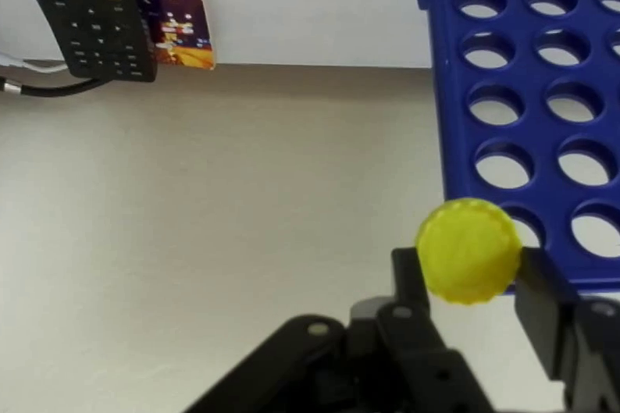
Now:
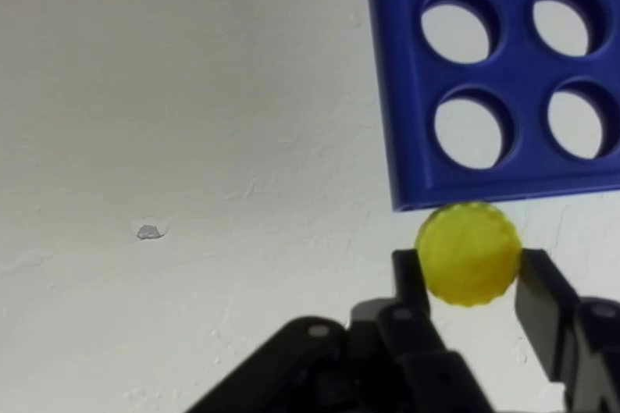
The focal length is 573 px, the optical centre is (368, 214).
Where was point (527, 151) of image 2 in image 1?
[556, 248]
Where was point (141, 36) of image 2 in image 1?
[274, 204]
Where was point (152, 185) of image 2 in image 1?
[267, 318]
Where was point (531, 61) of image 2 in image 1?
[558, 188]
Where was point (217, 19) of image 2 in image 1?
[332, 194]
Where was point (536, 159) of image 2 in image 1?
[563, 255]
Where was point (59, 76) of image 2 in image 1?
[210, 230]
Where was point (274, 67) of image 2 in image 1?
[374, 231]
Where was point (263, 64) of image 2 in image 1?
[365, 228]
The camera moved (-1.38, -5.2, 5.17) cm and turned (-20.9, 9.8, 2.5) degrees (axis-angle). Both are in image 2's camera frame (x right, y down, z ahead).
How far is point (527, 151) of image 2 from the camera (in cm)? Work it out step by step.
Same point in image 1: (556, 248)
Lens distortion: small
Corrected for the turn = (556, 248) rotated by (20.9, -9.8, -2.5) degrees = (454, 29)
Parallax in y = 29 − 151 = -122 px
Pixels from centre = 29 − 214 = -185 px
Depth = (focal length × move down − pixels from centre × move ahead) / parallax = (573 × (-5.2) − (-185) × 5.17) / (-122) = (-2979.6 − (-956.45)) / (-122) = -2023.15 / (-122) = 16.6 cm
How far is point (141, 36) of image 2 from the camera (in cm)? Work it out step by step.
Same point in image 1: (274, 204)
Lens distortion: small
Corrected for the turn = (274, 204) rotated by (20.9, -9.8, -2.5) degrees = (151, -15)
Parallax in y = -15 − 36 = -51 px
Pixels from centre = -15 − 214 = -229 px
Depth = (focal length × move down − pixels from centre × move ahead) / parallax = (573 × (-5.2) − (-229) × 5.17) / (-51) = (-2979.6 − (-1183.93)) / (-51) = -1795.67 / (-51) = 35.2 cm
